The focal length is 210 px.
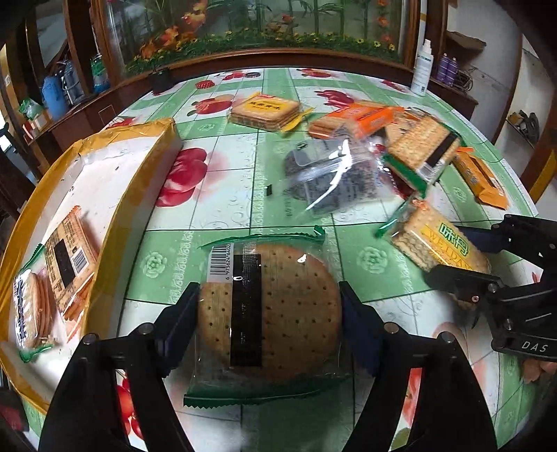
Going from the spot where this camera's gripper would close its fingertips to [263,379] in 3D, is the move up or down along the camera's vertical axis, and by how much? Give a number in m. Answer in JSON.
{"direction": "down", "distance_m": 0.032}

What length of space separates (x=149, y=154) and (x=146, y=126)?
88 millimetres

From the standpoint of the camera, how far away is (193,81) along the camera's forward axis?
42.8 cm

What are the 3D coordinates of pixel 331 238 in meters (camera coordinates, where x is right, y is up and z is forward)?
(0.044, -0.007, 0.144)

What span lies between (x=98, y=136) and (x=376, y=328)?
1.112 feet

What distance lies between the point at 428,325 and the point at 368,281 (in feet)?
0.18

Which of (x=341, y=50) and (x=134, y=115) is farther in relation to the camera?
(x=341, y=50)

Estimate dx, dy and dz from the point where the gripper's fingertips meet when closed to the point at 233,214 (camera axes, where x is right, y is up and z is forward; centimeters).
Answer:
(-2.6, 4.5, 3.0)

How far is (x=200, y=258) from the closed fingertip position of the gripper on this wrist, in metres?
0.05

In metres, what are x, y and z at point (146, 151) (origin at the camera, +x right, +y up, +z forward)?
(-0.149, 0.093, 0.219)

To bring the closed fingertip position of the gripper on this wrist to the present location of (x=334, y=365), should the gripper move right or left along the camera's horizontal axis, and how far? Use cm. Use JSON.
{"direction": "right", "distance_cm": 3.4}

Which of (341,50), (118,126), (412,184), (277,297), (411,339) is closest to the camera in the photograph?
(411,339)

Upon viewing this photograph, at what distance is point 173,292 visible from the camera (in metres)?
0.12

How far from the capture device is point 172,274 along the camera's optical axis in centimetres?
13.2

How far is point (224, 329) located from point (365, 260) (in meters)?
0.10

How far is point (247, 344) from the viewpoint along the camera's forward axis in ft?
0.28

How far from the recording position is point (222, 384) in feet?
0.25

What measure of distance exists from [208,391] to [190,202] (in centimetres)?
14.1

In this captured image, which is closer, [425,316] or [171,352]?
[171,352]

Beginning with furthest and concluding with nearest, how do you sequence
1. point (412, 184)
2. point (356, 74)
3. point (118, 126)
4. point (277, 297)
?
point (356, 74)
point (118, 126)
point (412, 184)
point (277, 297)

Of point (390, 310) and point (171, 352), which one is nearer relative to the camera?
point (171, 352)

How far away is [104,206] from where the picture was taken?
0.17 metres

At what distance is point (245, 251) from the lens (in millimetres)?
108

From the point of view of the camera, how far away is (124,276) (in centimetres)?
12.2

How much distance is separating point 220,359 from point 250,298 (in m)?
0.03

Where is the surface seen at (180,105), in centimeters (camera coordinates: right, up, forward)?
(-15.8, 22.0, 31.7)

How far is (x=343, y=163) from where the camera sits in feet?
0.46
